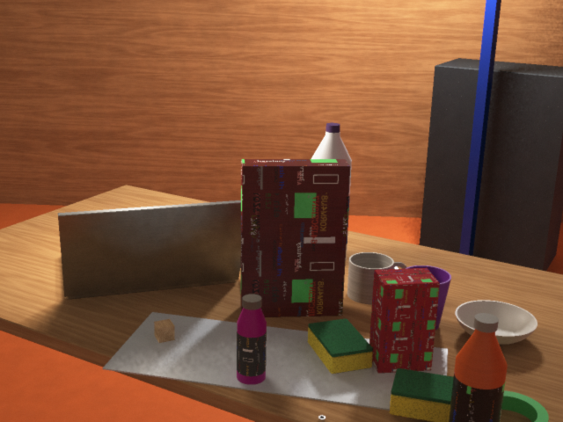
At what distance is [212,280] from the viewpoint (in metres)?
1.534

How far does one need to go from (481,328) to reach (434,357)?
34.1 centimetres

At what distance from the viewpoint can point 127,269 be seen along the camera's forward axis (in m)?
1.447

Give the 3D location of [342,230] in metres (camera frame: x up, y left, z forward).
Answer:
(-0.036, -0.112, 1.362)

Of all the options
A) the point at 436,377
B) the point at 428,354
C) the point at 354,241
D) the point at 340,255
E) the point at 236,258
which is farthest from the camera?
the point at 354,241

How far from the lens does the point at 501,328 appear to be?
1.375m

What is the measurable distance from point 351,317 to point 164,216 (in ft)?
1.315

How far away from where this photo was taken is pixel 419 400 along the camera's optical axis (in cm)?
108.4

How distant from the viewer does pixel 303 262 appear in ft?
4.511

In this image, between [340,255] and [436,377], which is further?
[340,255]

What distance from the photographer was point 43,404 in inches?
86.46

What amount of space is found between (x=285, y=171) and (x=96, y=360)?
18.23 inches

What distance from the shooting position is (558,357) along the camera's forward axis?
4.214ft

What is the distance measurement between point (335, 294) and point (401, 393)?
1.118ft

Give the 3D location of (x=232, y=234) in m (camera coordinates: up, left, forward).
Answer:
(-0.046, 0.096, 1.457)

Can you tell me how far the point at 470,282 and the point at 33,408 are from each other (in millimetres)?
1347

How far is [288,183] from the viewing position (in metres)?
1.324

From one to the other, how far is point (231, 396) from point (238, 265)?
41.7 centimetres

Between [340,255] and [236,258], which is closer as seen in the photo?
[340,255]

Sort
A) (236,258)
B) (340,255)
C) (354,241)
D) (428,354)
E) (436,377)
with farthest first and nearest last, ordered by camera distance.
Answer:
(354,241)
(236,258)
(340,255)
(428,354)
(436,377)

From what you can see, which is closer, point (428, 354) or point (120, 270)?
point (428, 354)

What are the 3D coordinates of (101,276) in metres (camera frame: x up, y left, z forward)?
(-0.127, 0.350, 1.442)

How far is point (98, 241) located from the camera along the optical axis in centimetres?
137.8
